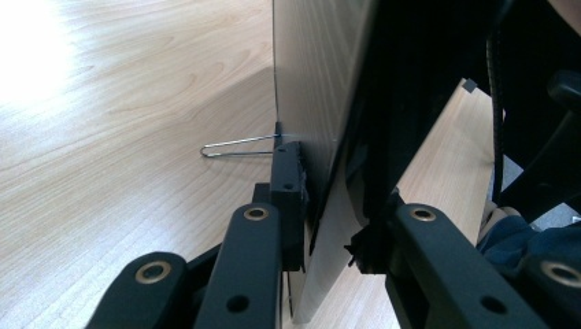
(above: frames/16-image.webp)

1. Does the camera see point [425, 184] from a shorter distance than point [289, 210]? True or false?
false
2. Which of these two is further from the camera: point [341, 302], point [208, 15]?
point [208, 15]
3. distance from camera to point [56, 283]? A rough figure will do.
183 millimetres
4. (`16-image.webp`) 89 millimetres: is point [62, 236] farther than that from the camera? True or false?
true
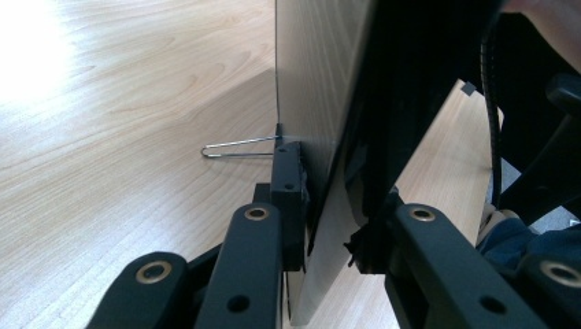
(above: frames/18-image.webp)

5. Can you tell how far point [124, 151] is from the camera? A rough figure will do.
247 millimetres
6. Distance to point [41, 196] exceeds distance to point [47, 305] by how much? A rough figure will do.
32 millimetres
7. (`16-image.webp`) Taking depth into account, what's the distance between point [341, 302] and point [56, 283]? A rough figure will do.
198 millimetres
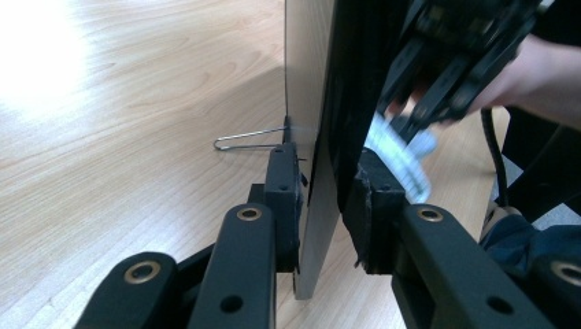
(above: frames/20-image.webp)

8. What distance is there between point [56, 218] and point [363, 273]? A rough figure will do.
242 millimetres
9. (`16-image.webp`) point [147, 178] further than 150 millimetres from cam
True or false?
true
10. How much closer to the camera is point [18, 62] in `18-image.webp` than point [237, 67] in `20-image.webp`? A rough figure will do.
104 millimetres
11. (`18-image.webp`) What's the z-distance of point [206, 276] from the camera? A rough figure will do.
71 millimetres
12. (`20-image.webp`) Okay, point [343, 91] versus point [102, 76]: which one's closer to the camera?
point [343, 91]
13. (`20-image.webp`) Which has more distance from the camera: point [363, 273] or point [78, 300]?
point [363, 273]
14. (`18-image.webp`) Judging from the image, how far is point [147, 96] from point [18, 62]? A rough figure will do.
107 millimetres
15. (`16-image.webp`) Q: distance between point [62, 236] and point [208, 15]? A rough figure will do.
319 millimetres
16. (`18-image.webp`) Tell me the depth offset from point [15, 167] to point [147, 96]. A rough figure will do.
75 millimetres
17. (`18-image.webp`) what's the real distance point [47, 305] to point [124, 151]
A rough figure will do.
119 millimetres
